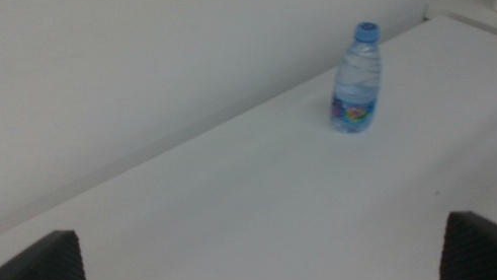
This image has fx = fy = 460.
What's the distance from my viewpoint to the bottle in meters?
0.654m
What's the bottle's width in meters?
0.061m
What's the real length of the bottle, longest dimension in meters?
0.165m
